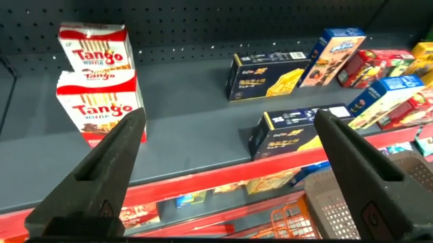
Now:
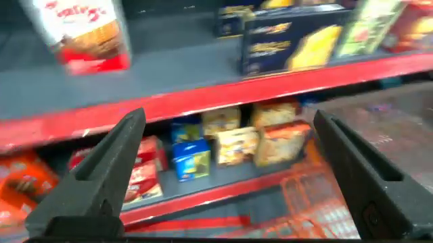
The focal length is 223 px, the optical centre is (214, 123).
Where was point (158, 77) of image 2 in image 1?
[174, 155]
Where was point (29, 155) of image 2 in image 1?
hidden
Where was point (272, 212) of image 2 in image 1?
[256, 222]
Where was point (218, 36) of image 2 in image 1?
[228, 99]
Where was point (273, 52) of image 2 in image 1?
[283, 145]
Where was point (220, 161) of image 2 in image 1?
[216, 191]
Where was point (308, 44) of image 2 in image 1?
[314, 138]
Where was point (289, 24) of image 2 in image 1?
[300, 130]
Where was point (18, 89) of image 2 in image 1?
[39, 165]
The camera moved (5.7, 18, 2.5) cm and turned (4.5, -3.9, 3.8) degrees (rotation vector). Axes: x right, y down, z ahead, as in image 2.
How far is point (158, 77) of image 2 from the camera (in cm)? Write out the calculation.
Same point in image 1: (174, 155)
Lens distortion: small
Corrected for the turn = (174, 155) rotated by (-4.5, 3.9, -3.8) degrees = (192, 175)
Disparity in y = 175 - 77 = 98 px
Pixels from centre = 175 - 123 = 52 px
Depth = (focal length * move down - pixels from centre * move ahead) / disparity = (223 * 18 - 52 * 2.5) / 98 = (4014 - 130) / 98 = 3884 / 98 = 39.6 cm
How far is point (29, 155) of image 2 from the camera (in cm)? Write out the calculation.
Same point in image 1: hidden, so can't triangulate
Depth by eye ≈ 60.4 cm
